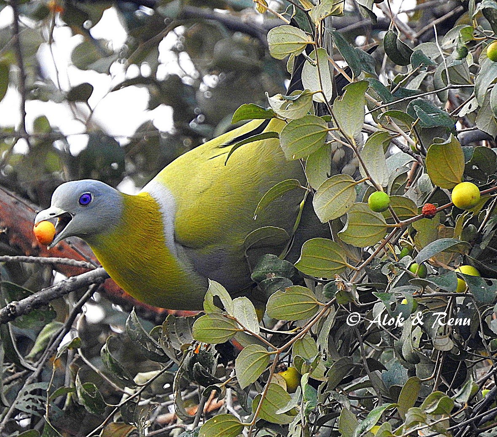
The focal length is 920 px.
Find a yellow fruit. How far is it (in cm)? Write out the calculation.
Pixel: (466, 272)
Endpoints: (456, 292), (471, 266)
Span in pixels = √((471 - 456)² + (292 - 266)²) = 30 px
True span ≈ 1.6 cm
Depth = focal length × true span / span in pixels = 920 × 1.6 / 30 = 49.1 cm
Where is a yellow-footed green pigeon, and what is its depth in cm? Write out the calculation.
Pixel: (192, 220)
Endpoints: (50, 244), (309, 196)
Span in pixels = √((309 - 50)² + (244 - 196)²) = 263 px
True span ≈ 20.2 cm
Depth = focal length × true span / span in pixels = 920 × 20.2 / 263 = 70.7 cm
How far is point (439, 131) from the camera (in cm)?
51.6
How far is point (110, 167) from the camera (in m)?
0.954
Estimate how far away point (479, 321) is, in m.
0.498
